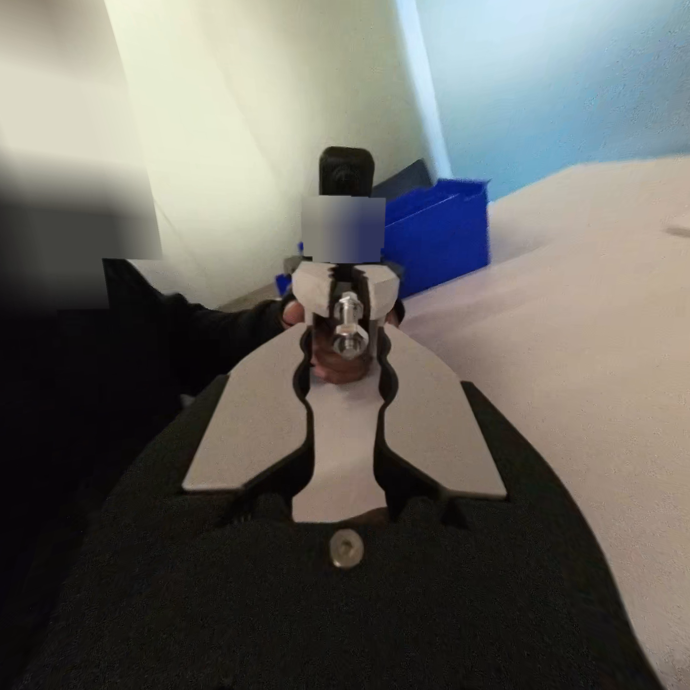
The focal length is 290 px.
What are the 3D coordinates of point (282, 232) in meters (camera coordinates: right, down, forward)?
(-0.288, -0.515, 1.328)

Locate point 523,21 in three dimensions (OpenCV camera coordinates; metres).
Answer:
(0.364, -0.660, 0.590)

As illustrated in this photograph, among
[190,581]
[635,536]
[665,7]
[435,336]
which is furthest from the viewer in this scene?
[665,7]

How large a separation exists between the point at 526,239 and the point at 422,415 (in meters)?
0.420

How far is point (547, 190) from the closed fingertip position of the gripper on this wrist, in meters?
0.583

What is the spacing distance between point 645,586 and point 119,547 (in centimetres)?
17.7

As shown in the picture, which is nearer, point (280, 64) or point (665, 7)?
point (665, 7)

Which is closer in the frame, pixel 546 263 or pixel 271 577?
pixel 271 577

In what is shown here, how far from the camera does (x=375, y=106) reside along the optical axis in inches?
44.82

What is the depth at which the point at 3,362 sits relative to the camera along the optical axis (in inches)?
7.65

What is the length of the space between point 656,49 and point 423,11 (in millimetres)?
853

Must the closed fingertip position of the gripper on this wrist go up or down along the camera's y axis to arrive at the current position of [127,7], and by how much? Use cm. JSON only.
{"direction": "up", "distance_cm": 108.9}

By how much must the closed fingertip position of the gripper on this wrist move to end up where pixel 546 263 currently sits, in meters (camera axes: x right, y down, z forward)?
(0.228, -0.081, 0.183)

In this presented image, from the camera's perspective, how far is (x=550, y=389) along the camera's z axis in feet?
0.645

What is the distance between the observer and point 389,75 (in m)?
1.096

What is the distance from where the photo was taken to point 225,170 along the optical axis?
1.190 meters

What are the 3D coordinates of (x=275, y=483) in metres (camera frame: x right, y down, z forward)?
(-0.016, 0.033, 0.068)

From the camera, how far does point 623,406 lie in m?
0.168

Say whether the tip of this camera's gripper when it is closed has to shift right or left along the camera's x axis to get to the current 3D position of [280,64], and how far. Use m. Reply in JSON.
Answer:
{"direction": "left", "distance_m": 0.232}

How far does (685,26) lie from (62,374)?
79.2cm

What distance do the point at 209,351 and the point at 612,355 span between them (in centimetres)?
39.6

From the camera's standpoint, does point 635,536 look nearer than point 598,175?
Yes

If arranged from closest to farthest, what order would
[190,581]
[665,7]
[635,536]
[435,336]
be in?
1. [190,581]
2. [635,536]
3. [435,336]
4. [665,7]

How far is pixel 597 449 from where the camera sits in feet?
0.513

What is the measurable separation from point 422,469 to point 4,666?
0.273m

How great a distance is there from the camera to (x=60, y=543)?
199mm

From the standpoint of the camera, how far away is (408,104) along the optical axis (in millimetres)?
1141
